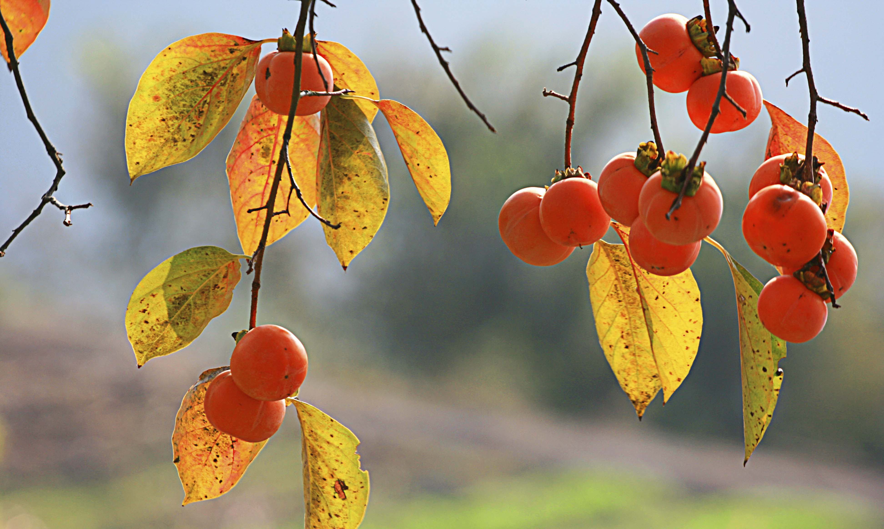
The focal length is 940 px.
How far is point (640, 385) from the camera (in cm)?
70.2
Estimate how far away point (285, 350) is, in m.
0.608
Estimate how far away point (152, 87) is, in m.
0.657
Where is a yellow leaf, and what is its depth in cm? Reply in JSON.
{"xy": [755, 357], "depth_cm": 61.0}
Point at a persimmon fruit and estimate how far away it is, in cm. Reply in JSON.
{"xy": [241, 411], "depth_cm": 61.9}
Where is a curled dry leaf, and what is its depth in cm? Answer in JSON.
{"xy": [186, 98], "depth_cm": 66.6}
